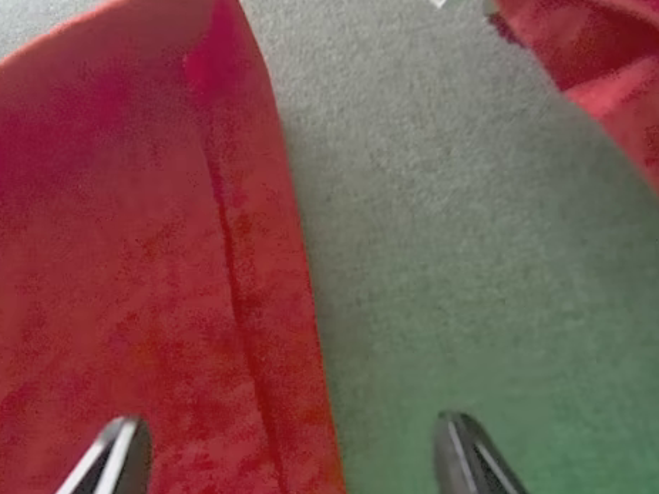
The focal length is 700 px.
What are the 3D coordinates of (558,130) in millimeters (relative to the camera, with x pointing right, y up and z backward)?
(49, 25, -158)

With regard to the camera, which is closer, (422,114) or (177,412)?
(177,412)

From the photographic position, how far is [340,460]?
12.0cm

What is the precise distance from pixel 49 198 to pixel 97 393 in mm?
55

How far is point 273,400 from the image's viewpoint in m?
0.126

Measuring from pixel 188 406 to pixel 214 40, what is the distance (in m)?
0.093

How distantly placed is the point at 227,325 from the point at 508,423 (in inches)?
2.15

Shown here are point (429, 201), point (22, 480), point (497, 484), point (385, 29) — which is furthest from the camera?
point (385, 29)

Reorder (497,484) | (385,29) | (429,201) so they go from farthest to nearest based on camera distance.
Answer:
(385,29) → (429,201) → (497,484)

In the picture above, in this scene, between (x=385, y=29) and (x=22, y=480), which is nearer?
(x=22, y=480)

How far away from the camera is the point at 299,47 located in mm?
193

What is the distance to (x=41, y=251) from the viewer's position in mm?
156

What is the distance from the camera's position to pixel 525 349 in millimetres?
128

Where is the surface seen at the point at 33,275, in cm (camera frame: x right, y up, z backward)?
(-6.6, -0.6, -15.2)

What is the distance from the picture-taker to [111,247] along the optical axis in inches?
6.04

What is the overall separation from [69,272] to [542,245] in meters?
0.099

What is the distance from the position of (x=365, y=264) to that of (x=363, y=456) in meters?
0.041

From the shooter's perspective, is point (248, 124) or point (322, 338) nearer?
point (322, 338)

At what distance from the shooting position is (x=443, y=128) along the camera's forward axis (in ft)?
0.538

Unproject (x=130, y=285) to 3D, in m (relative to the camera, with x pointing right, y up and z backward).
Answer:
(-0.042, -0.008, -0.146)

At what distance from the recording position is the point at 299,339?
133 mm

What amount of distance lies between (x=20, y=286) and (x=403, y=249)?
0.084 meters

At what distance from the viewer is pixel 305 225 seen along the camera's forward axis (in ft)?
0.502
